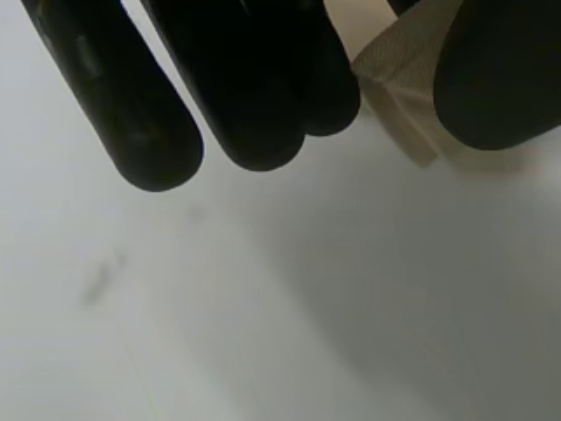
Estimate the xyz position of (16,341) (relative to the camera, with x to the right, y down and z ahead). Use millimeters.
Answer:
(-112, 56, 306)

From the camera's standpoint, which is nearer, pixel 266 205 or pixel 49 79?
pixel 266 205

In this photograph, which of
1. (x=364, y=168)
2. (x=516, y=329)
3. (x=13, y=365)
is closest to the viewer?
(x=516, y=329)

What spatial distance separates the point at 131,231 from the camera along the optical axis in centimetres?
28.8

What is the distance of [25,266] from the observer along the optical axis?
31.8 centimetres

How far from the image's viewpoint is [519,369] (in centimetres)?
19.3

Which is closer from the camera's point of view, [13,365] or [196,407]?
[196,407]

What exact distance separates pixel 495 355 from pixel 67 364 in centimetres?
17.3

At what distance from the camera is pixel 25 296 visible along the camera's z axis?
0.31 metres

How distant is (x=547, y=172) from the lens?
0.667 feet

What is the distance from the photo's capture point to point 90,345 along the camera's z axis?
28.2 cm

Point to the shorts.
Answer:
(416, 86)

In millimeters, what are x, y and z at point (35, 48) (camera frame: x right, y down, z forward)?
(-129, -86, 369)

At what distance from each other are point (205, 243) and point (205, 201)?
0.057ft

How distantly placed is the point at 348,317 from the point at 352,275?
0.045 feet

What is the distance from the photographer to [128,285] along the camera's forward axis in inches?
11.06

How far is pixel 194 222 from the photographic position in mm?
272

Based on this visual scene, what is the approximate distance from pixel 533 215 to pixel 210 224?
121mm
